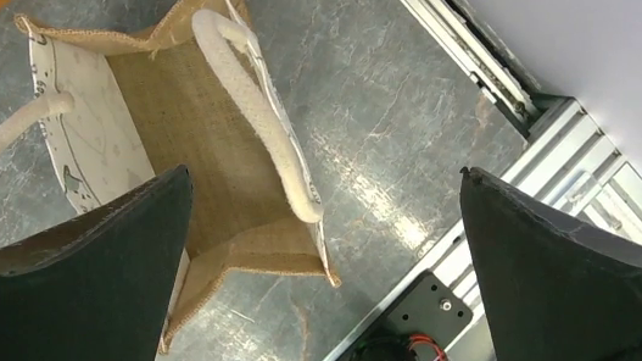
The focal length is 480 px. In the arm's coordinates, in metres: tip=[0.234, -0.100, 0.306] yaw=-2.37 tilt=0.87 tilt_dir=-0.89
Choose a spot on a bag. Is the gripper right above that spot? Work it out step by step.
Bag: pixel (168, 98)
Going straight down, the gripper lands at: (307, 162)
Gap right in the picture ≈ -0.109 m
Gap up in the picture ≈ 0.039 m
Picture right, in the arm's axes = (cos(yaw), sin(yaw)) = (cos(-2.37), sin(-2.37)) = (-0.717, -0.697)
Picture up, in the arm's axes = (-sin(yaw), cos(yaw)) = (0.697, -0.717)
Move = gap right × picture right + gap up × picture up = -0.109 × (-0.717, -0.697) + 0.039 × (0.697, -0.717) = (0.105, 0.048) m
New position = tip + move = (0.234, -0.100) + (0.105, 0.048) = (0.339, -0.052) m
Length of the move = √(0.105² + 0.048²) = 0.115 m
Lined up (within 0.02 m)? 0.115 ≥ 0.02, so no
